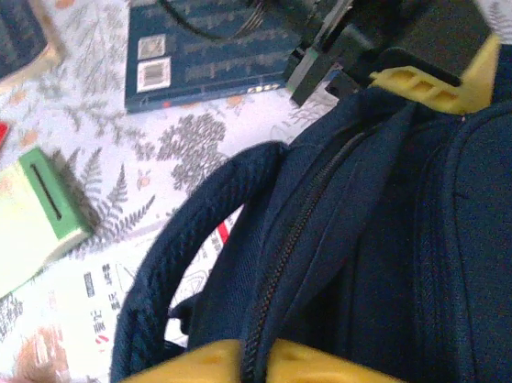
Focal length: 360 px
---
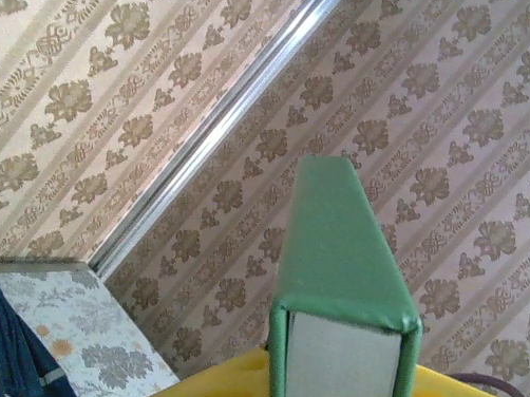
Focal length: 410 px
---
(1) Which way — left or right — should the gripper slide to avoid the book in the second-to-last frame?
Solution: right
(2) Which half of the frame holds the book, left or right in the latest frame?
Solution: right
